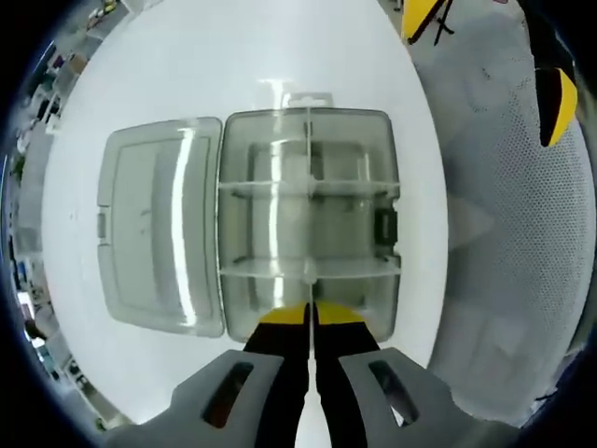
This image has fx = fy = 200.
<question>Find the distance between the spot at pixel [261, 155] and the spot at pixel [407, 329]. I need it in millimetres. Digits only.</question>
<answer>220</answer>
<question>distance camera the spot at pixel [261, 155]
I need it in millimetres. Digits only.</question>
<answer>166</answer>
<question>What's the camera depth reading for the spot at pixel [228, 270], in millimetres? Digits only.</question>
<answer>115</answer>
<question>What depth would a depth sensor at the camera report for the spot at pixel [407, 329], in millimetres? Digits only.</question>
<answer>159</answer>
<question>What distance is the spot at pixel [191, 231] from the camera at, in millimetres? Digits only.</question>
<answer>126</answer>
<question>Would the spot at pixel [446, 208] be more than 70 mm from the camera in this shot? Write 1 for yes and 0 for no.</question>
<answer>1</answer>
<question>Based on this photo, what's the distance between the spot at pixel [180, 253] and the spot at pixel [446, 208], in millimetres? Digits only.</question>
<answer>240</answer>
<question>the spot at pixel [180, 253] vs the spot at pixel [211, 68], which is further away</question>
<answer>spot at pixel [211, 68]</answer>
